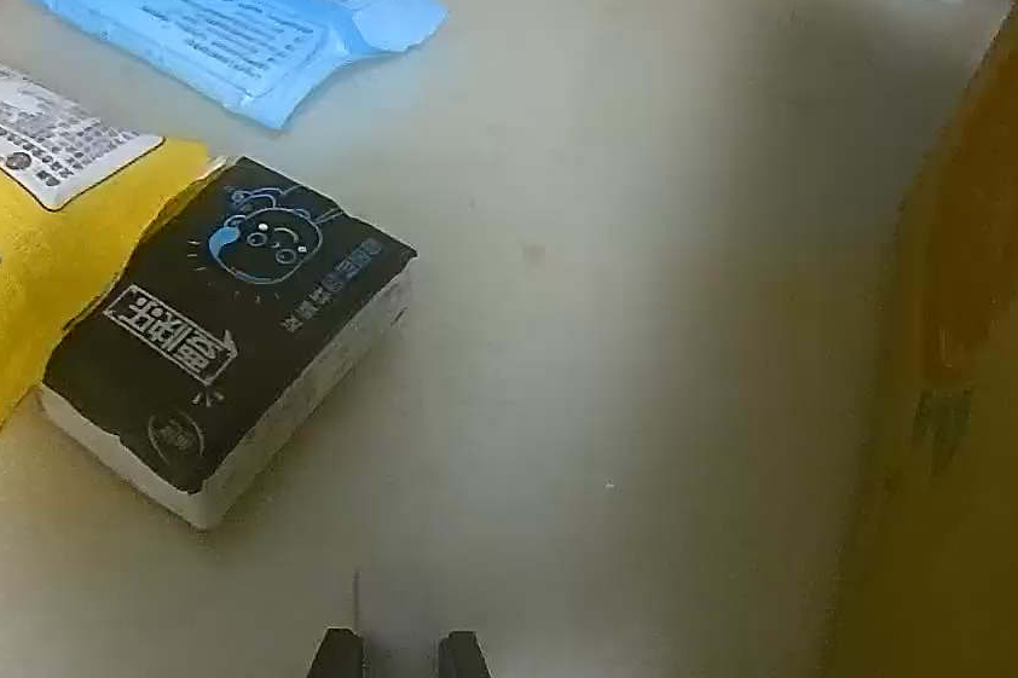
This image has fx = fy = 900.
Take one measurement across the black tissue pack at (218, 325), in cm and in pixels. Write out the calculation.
Real span ≈ 5.1 cm
Edges: (131, 255), (317, 405)
Span in the image = √((317 - 131)² + (405 - 255)²) = 239 px
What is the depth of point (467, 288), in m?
0.219
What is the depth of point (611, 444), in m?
0.202
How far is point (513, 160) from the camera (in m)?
0.242
